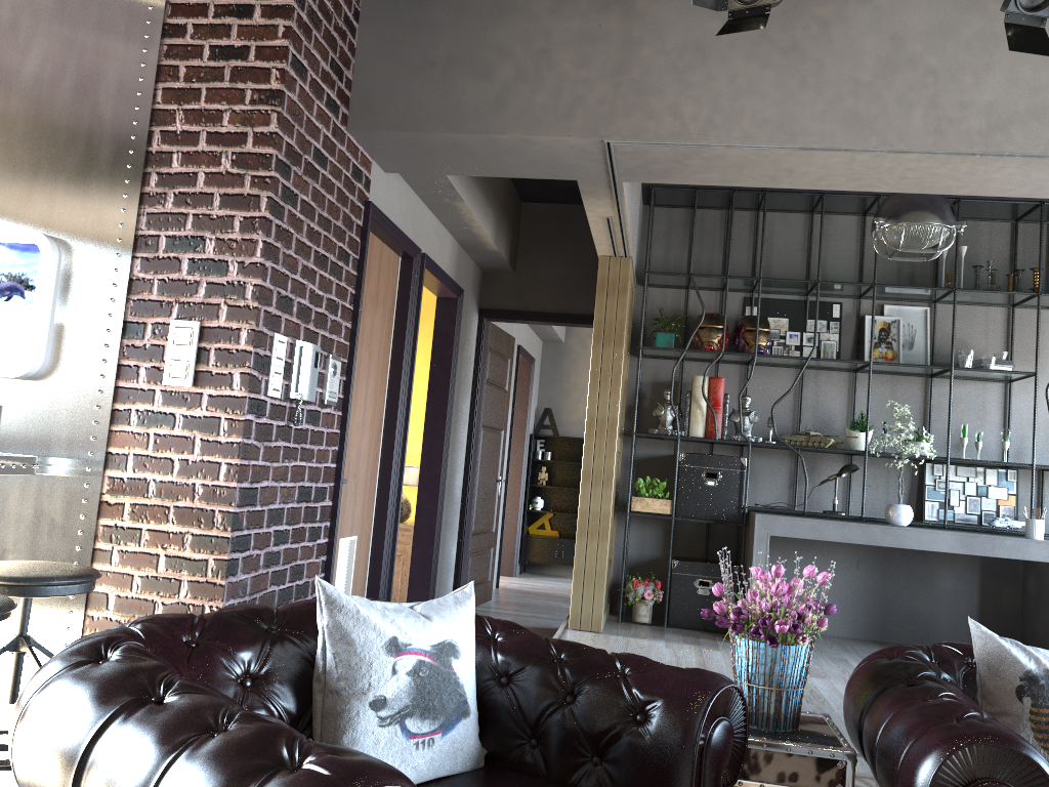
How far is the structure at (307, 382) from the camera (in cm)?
401.8
